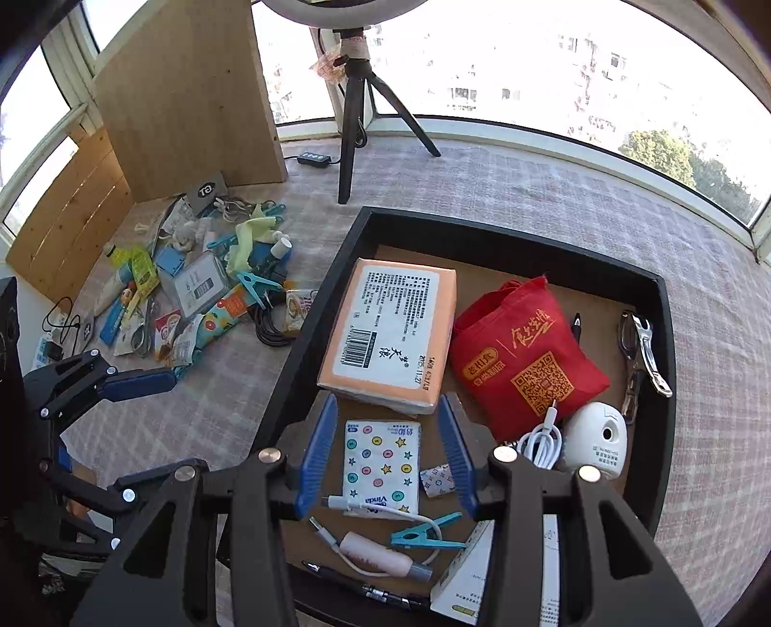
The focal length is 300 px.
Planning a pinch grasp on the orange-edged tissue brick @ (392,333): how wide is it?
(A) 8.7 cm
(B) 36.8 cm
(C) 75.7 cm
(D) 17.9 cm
A
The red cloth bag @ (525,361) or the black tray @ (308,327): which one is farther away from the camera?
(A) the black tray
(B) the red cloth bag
A
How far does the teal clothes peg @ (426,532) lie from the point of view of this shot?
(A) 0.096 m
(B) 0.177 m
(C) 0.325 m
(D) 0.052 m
B
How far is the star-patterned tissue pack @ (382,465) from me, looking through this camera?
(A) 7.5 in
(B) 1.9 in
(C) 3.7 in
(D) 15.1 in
A
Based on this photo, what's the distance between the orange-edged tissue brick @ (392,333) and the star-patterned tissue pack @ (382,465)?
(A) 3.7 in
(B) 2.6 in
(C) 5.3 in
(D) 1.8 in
A
